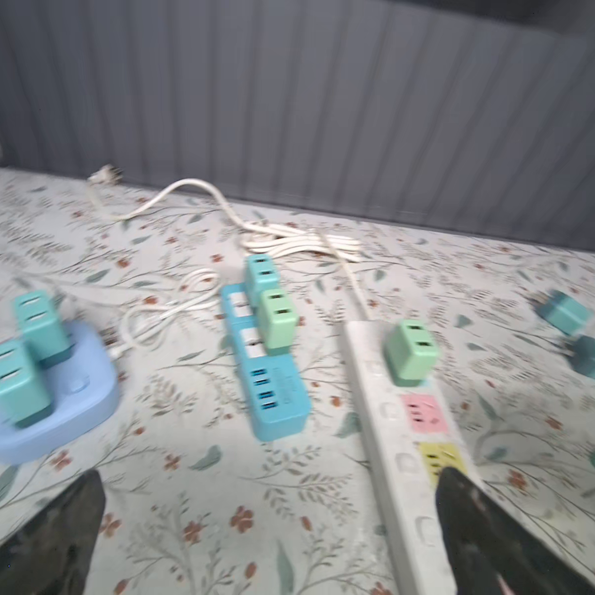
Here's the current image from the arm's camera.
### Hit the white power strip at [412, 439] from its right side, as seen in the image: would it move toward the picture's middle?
Yes.

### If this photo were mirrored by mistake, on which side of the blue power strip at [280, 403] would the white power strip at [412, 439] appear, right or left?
Left.

